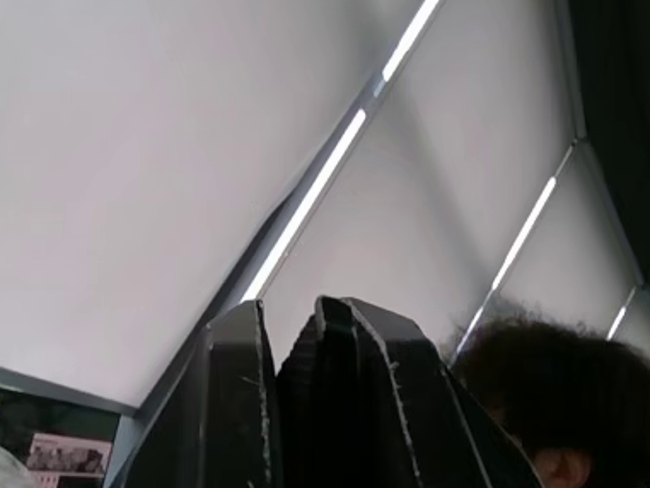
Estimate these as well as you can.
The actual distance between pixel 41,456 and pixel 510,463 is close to 1046 millimetres.
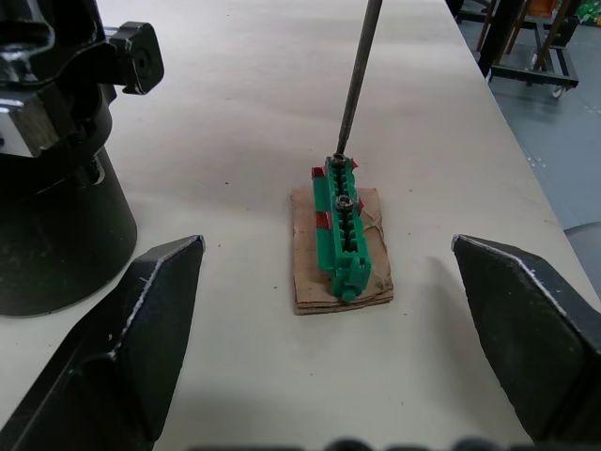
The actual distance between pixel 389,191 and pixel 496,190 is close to 40 millimetres.
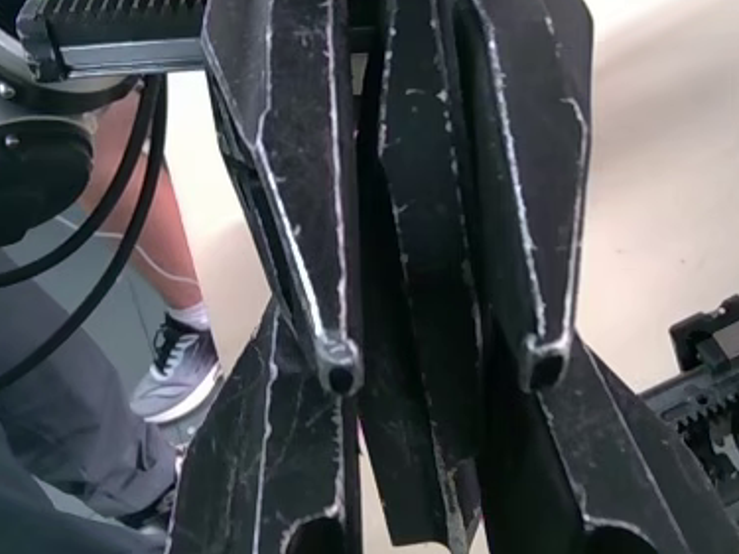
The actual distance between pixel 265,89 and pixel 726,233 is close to 245 millimetres.
